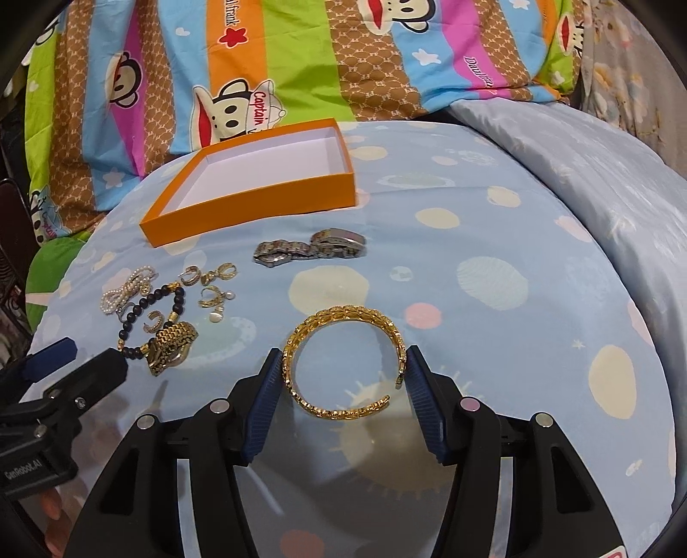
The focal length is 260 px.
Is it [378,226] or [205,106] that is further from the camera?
[205,106]

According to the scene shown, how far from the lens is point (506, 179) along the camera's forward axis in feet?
0.786

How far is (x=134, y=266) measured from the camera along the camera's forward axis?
0.681 feet

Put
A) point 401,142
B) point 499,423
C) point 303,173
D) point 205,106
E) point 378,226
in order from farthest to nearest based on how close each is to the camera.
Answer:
1. point 205,106
2. point 401,142
3. point 303,173
4. point 378,226
5. point 499,423

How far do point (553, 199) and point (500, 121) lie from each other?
0.184 m

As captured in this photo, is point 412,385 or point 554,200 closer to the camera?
point 412,385

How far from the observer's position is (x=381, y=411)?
4.44 inches

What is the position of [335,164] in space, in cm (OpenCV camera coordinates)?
(-1.1, -14.2, 27.9)

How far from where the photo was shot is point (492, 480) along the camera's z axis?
42 mm

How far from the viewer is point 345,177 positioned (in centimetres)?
19.7

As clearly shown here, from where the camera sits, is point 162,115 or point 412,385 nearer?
point 412,385

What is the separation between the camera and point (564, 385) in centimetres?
10.2

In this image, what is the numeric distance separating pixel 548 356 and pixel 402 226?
0.137m

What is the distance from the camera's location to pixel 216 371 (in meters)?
0.133

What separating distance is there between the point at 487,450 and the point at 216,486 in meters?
0.066

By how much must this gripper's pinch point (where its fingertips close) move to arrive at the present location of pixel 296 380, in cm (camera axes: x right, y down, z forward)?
(-2.6, 0.9, -0.2)

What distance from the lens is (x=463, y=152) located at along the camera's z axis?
11.37 inches

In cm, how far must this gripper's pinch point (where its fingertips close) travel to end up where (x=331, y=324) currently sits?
2.5

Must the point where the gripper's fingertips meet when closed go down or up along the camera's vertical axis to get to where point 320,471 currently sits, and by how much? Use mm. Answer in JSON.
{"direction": "down", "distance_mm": 44}

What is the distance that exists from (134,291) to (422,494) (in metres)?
0.254

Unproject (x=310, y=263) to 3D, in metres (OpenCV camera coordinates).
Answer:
(-0.024, -0.017, 0.178)

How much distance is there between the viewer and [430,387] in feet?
0.272

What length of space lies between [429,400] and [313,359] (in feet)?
0.230

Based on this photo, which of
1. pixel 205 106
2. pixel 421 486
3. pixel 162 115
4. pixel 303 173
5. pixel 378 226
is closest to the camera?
pixel 421 486

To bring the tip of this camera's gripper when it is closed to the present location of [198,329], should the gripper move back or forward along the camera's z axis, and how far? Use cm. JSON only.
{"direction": "forward", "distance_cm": 2.4}

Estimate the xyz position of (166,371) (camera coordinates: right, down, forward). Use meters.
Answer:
(-0.112, 0.052, 0.134)

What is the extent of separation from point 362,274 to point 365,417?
0.088 m
